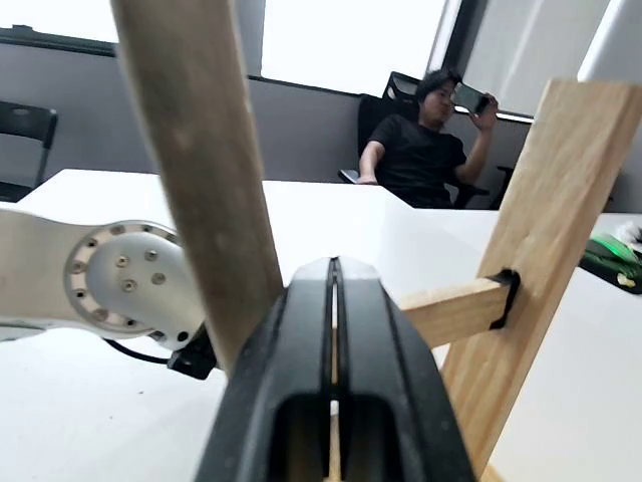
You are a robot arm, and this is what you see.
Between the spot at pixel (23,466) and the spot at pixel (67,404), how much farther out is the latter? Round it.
0.04 meters more distance.
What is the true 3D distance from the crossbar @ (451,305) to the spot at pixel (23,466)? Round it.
~0.24 meters
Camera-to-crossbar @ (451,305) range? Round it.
The camera is 0.12 meters from the crossbar @ (451,305).
